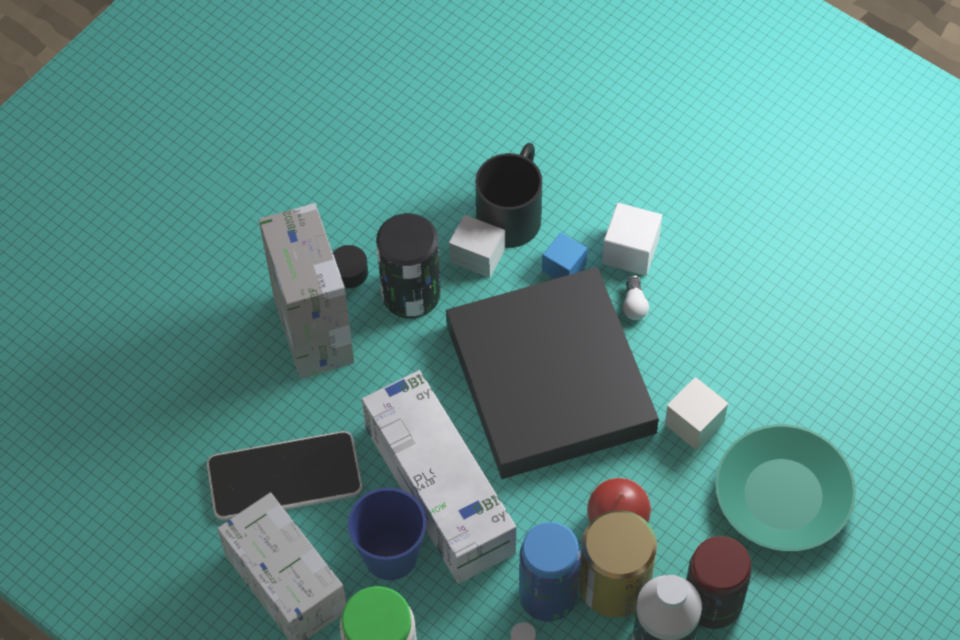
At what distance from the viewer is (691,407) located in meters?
2.22

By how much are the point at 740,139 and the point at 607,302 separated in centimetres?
29.2

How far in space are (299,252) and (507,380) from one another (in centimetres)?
26.4

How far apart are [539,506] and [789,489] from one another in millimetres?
264

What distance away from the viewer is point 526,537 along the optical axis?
2.06 meters

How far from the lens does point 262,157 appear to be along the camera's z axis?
2.44 m

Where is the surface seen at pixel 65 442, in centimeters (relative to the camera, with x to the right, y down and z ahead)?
(-44.5, 13.2, 225.7)

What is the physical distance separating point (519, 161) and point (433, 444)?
14.22 inches

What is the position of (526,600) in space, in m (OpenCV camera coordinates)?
(0.047, 0.283, 2.122)

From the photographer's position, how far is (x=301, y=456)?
2237mm

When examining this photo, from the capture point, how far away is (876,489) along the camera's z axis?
2220 mm

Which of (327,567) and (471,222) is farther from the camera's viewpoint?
(471,222)

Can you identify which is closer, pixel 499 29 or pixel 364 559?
pixel 364 559

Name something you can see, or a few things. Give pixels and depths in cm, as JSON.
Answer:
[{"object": "block", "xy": [564, 257], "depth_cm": 232.3}, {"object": "can", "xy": [616, 562], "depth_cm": 206.4}]

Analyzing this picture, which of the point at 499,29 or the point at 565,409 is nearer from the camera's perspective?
the point at 565,409

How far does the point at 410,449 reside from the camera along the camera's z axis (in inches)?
85.48

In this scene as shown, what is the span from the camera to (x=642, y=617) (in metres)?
2.05

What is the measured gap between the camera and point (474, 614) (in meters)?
2.16
